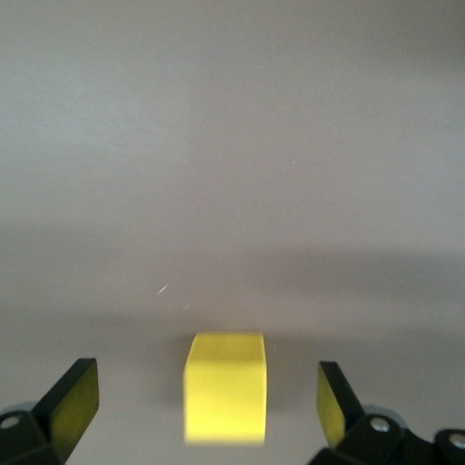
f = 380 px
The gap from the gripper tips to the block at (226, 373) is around 0.06 meters.
